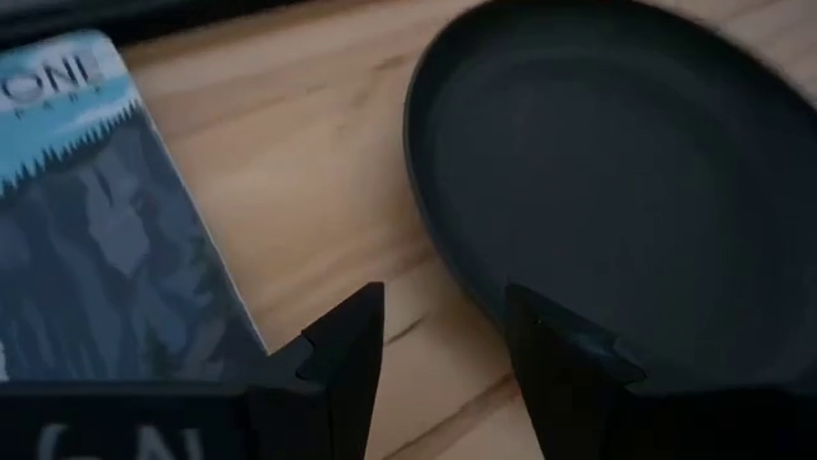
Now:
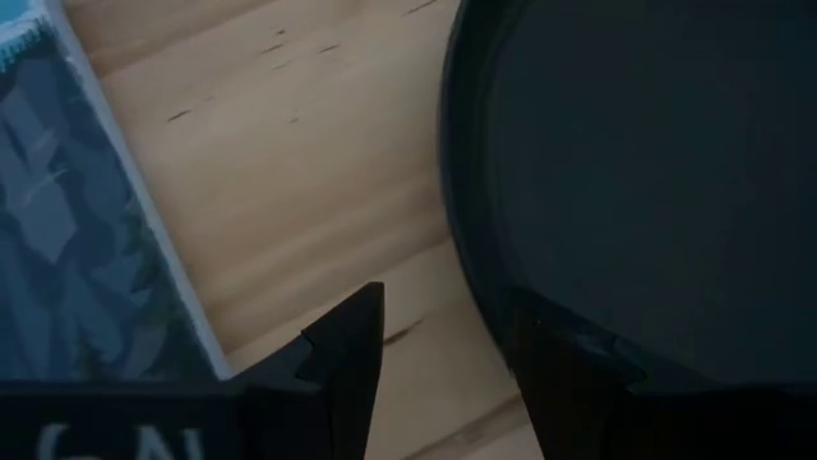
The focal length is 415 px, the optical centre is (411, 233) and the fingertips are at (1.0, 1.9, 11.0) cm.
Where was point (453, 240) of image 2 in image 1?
[441, 252]
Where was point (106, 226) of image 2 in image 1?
[174, 245]
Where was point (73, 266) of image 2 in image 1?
[144, 276]
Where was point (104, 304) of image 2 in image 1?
[170, 306]
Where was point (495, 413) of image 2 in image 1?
[483, 397]
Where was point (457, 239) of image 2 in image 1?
[442, 251]
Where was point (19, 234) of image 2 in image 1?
[98, 252]
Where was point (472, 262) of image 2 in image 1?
[457, 267]
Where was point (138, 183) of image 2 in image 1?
[200, 212]
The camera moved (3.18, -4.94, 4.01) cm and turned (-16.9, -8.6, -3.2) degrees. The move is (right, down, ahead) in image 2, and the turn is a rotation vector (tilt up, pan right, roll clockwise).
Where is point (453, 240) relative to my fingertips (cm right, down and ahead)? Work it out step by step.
Match in image 1: (441, 252)
Lens distortion: small
Without the rotation = (441, 252) rotated by (16.9, 8.6, 3.2) degrees = (510, 130)
Parallax in y = 130 − 240 = -110 px
Pixels from centre = 130 − 233 = -103 px
Depth = (focal length × move down − pixels from centre × move ahead) ÷ parallax = (415 × (-4.94) − (-103) × 4.01) ÷ (-110) = (-2050.1 − (-413.03)) ÷ (-110) = -1637.07 ÷ (-110) = 14.9 cm
Right of the camera = (x − centre x) × depth ÷ focal length = (453 − 411) × 14.9 ÷ 415 = 1.5 cm
Down from the camera = (y − centre y) × depth ÷ focal length = (240 − 233) × 14.9 ÷ 415 = 0.3 cm
From the fingertips = (right, down, depth) − fingertips = (1.5, 0.3, 14.9) − (1.0, 1.9, 11.0) = (0.5, -1.6, 3.9) cm
Between the fingers? no
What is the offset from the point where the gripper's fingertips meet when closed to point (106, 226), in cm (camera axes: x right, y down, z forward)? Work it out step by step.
Match in image 1: (174, 245)
Lens distortion: small
Without the rotation = (174, 245) rotated by (16.9, 8.6, 3.2) degrees = (247, 112)
Parallax in x = 247 − 106 = 141 px
Pixels from centre = 247 − 411 = -164 px
Depth = (focal length × move right − pixels from centre × move ahead) ÷ parallax = (415 × 3.18 − (-164) × 4.01) ÷ 141 = (1319.7 − (-657.64)) ÷ 141 = 1977.34 ÷ 141 = 14.0 cm
Right of the camera = (x − centre x) × depth ÷ focal length = (106 − 411) × 14.0 ÷ 415 = -10.3 cm
Down from the camera = (y − centre y) × depth ÷ focal length = (226 − 233) × 14.0 ÷ 415 = -0.2 cm
From the fingertips = (right, down, depth) − fingertips = (-10.3, -0.2, 14.0) − (1.0, 1.9, 11.0) = (-11.3, -2.1, 3.0) cm
Between the fingers? no
